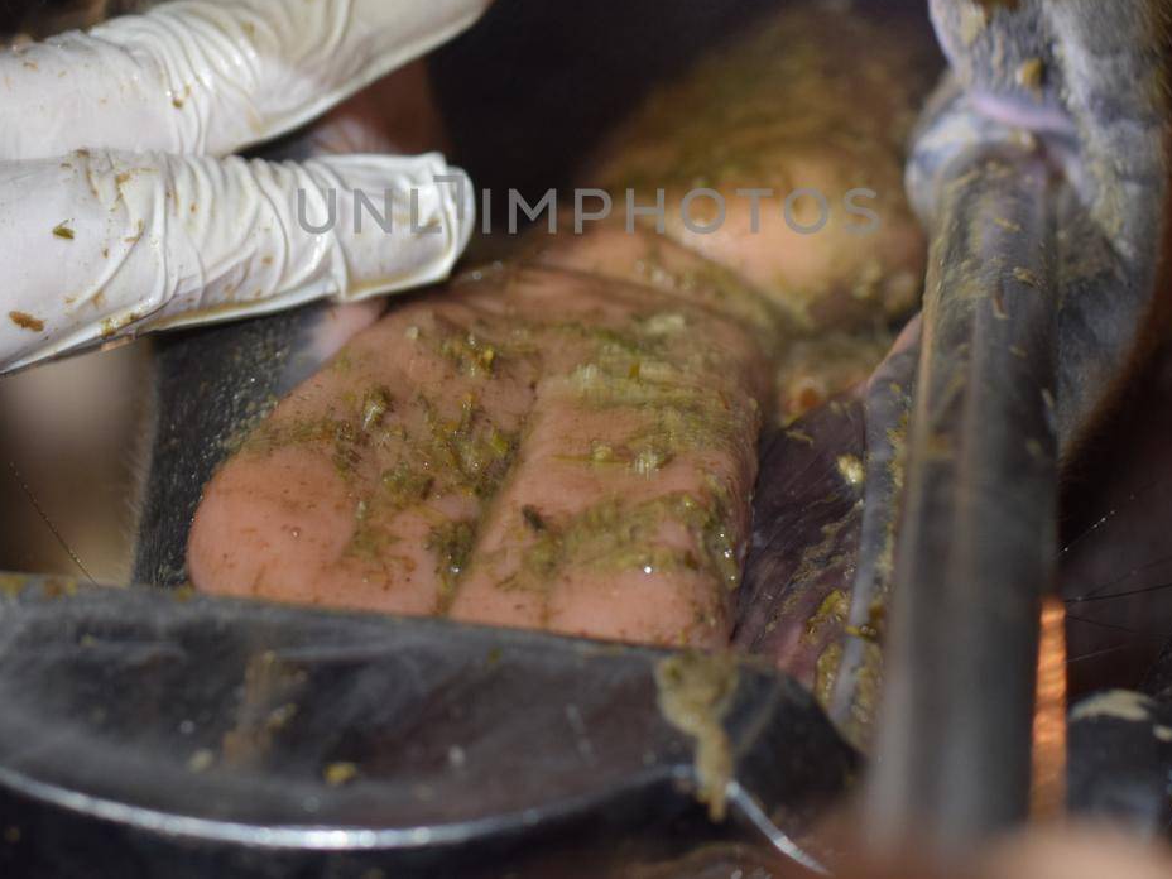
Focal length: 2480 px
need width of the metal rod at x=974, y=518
Roughly 2.0 cm.

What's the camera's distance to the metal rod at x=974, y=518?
Roughly 32.0 cm.

